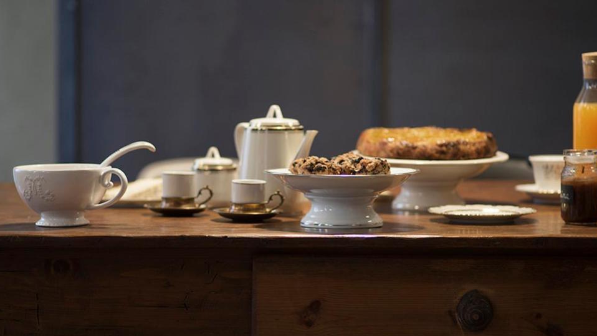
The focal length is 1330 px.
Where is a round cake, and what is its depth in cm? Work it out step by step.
Location: (426, 144)
Edges: (358, 142), (495, 144)
Size in pixels = √((495 − 358)² + (144 − 142)²) = 137 px
Actual size ≈ 24.1 cm
Distance from the camera = focal length × actual size ÷ size in pixels = 1330 × 24.1 ÷ 137 = 234.0 cm
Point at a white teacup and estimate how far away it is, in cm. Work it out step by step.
Location: (66, 191)
Edges: (17, 191), (127, 188)
Size in pixels = √((127 − 17)² + (191 − 188)²) = 110 px
Actual size ≈ 17.0 cm
Distance from the camera = focal length × actual size ÷ size in pixels = 1330 × 17.0 ÷ 110 = 205.5 cm
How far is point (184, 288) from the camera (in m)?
1.991
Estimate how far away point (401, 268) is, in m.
1.968
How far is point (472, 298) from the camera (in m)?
1.963
